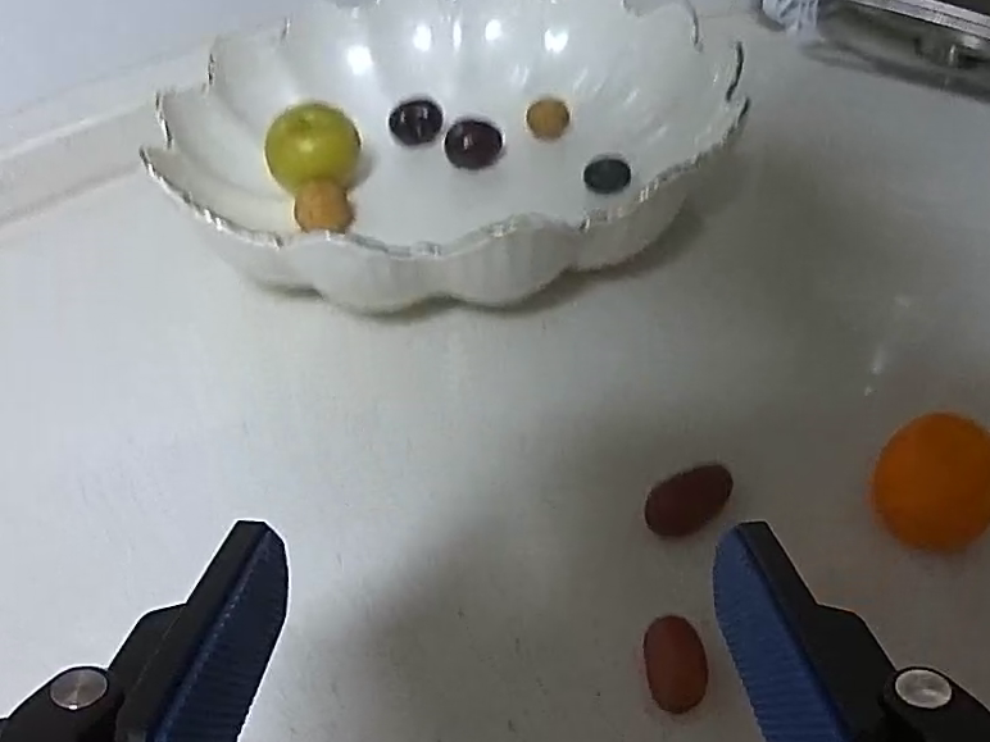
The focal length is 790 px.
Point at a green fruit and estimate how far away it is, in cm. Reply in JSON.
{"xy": [312, 144], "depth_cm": 36.2}
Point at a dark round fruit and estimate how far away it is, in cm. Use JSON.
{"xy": [418, 121], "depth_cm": 40.9}
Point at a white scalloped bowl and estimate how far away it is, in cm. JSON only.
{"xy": [646, 92], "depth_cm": 40.0}
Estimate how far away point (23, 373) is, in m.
0.325
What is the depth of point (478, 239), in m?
0.257
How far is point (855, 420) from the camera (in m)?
0.271
